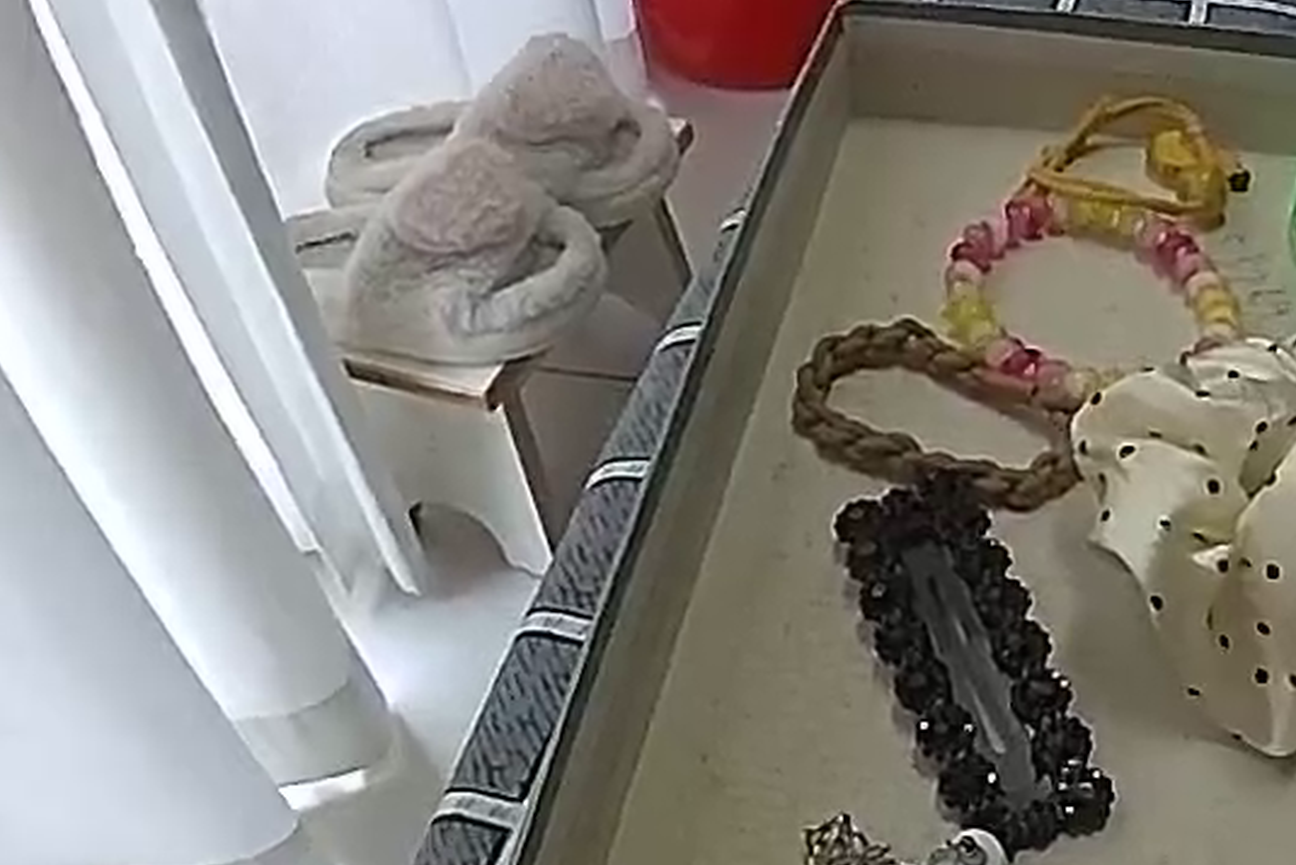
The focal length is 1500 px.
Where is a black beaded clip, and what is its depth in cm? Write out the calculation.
Pixel: (943, 606)
Edge pixels: (897, 699), (1044, 636)
Span in the image = √((1044 - 897)² + (699 - 636)²) = 160 px
Real span ≈ 2.9 cm
Distance = focal length × real span / span in the image = 1500 × 2.9 / 160 = 27.2 cm
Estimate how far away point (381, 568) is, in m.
1.018
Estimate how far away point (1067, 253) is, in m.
0.352
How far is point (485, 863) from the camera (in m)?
0.263
